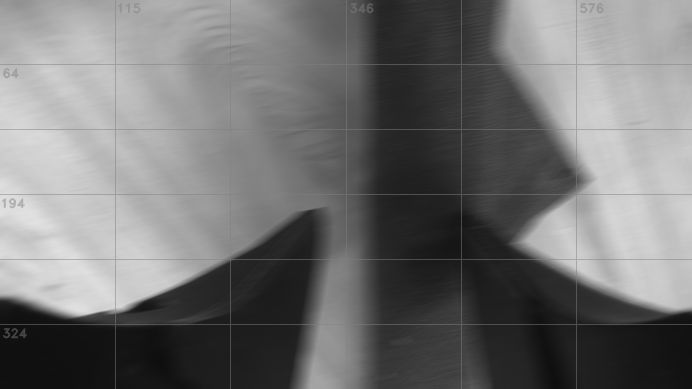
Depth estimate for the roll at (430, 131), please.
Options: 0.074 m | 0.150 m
0.150 m

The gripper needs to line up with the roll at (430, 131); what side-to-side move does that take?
Right by 0.013 m

